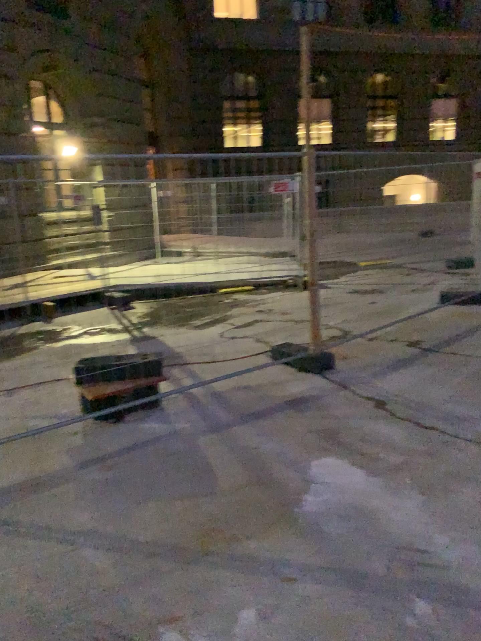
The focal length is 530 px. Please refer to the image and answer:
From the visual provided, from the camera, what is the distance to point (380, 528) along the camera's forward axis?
2.57 meters

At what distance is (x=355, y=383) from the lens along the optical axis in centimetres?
455

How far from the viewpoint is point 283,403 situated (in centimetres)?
420

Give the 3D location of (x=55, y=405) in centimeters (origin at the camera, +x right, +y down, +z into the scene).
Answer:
(-149, 74, 429)

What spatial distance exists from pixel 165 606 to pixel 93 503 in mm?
950

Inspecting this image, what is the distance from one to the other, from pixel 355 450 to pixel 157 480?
125cm

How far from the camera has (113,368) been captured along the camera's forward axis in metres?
4.23

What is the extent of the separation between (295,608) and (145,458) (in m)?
1.57

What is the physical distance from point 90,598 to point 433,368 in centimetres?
355

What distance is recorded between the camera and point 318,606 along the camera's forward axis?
2105 millimetres

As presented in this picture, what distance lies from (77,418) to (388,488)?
2.37m

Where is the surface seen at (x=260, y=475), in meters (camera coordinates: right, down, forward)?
(0.12, 0.96, 3.13)

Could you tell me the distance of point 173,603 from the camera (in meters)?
2.17

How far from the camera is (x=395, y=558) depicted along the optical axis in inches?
92.5

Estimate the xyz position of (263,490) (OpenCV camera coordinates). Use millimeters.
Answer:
(132, 993, 2977)

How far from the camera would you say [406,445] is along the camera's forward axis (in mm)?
3389

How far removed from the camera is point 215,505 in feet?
9.36
